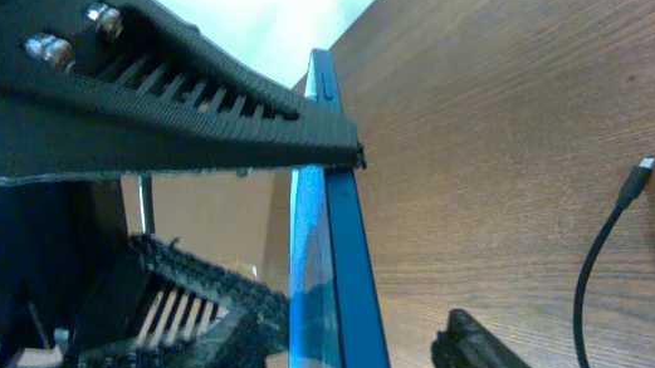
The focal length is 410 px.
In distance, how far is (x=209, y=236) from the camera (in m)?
0.874

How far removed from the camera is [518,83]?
0.321 meters

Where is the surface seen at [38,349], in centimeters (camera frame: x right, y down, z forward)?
(-8.8, 5.1, 13.1)

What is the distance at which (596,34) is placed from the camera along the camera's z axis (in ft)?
0.865

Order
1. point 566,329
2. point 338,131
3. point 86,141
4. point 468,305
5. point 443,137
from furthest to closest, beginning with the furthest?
point 443,137 > point 468,305 > point 566,329 > point 338,131 > point 86,141

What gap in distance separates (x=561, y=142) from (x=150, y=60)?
0.270 metres

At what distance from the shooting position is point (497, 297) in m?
0.303

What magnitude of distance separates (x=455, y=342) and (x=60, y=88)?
0.087 metres

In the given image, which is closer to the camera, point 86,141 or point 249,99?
point 86,141

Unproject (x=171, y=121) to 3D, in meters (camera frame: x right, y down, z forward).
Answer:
(-0.029, -0.012, 0.078)

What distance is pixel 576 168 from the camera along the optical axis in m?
0.260

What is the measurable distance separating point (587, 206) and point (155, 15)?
26.1cm

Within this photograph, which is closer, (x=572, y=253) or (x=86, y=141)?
(x=86, y=141)

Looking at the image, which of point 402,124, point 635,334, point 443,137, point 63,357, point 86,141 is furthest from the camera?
point 402,124

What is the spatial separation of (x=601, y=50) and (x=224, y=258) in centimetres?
77.8

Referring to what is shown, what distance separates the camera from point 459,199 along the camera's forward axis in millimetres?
362

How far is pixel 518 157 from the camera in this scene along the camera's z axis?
1.009 ft

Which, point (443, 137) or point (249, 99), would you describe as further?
point (443, 137)

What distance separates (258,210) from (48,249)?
31.74 inches

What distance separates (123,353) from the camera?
0.134 meters

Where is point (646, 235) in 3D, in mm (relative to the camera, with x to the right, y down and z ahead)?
(177, 29, 214)

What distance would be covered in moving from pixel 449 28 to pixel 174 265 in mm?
383

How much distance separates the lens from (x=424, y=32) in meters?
0.472
